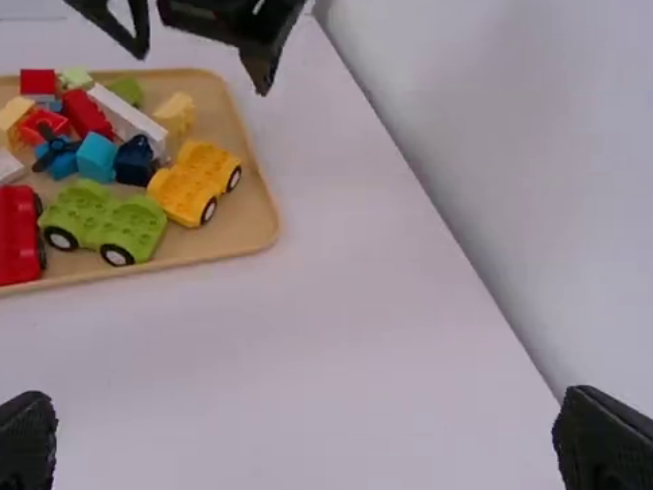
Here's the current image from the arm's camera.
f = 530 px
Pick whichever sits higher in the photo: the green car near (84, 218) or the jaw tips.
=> The green car near (84, 218).
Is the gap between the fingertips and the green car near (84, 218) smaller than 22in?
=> Yes.
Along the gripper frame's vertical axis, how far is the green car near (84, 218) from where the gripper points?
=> 4.4in down.
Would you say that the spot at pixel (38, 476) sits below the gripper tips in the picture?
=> Yes.
